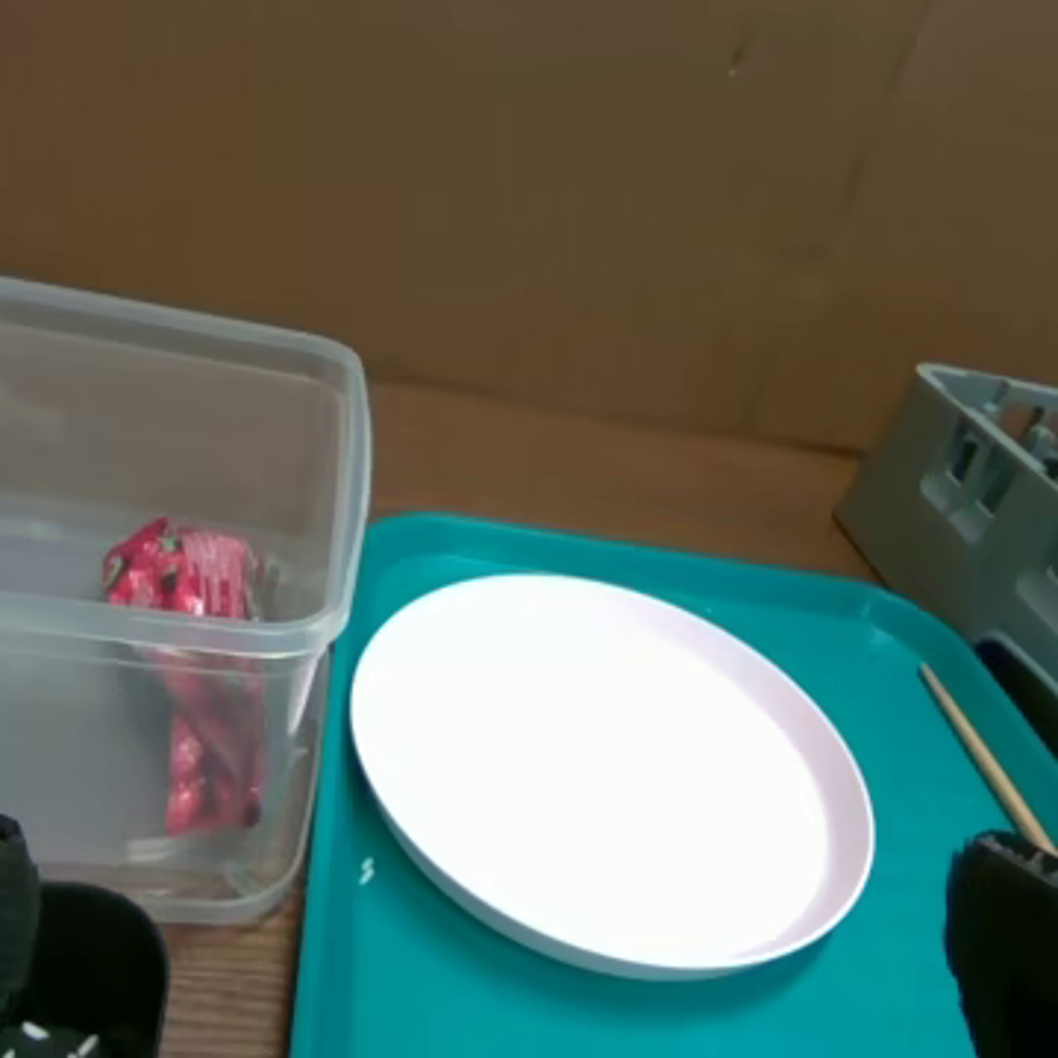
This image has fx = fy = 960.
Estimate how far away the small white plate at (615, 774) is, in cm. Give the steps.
Actual size ≈ 18.0 cm
Opposite edges: (362, 656), (851, 901)
Apparent size = √((851 − 362)² + (901 − 656)²) = 547 px
Depth = focal length × actual size ÷ apparent size = 960 × 18.0 ÷ 547 = 31.6 cm
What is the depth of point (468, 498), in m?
0.504
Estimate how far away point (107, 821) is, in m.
0.253
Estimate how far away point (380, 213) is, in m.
0.558
